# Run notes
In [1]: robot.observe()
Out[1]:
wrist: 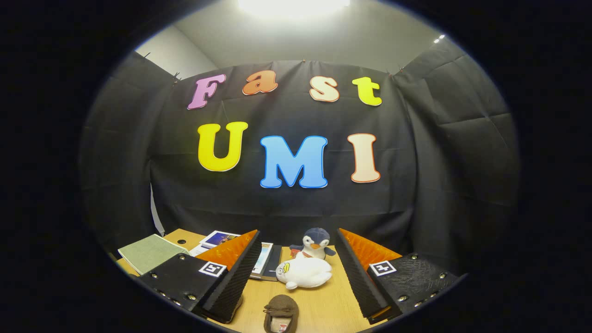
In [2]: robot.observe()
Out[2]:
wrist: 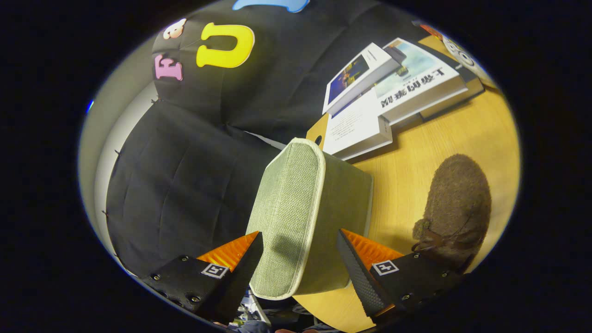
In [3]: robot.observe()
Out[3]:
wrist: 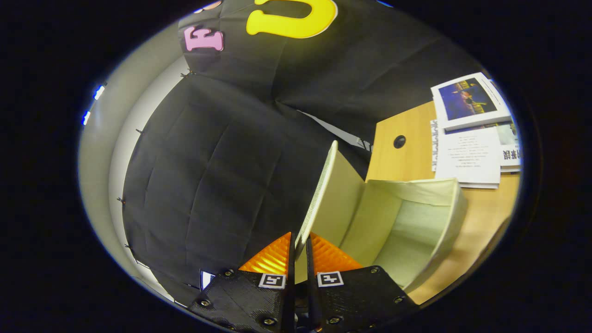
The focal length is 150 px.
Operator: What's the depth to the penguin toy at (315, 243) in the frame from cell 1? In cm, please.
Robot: around 48.9 centimeters
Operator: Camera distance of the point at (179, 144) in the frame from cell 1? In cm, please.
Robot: around 79.8 centimeters
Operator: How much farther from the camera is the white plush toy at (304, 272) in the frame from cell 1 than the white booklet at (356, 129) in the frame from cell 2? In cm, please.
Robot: 13.2 centimeters
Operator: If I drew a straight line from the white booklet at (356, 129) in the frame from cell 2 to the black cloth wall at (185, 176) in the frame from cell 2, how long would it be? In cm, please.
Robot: around 107.1 centimeters
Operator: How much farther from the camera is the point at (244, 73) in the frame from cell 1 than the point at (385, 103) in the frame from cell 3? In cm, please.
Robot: 29.8 centimeters
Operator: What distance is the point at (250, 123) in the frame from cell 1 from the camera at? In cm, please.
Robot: around 81.0 centimeters
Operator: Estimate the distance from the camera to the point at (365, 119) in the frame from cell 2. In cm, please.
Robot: around 23.1 centimeters
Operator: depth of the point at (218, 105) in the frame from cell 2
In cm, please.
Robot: around 79.9 centimeters
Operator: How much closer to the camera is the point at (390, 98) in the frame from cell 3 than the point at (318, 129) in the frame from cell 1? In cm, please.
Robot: 32.5 centimeters
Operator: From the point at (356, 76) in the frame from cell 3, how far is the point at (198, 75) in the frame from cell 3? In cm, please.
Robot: around 122.9 centimeters
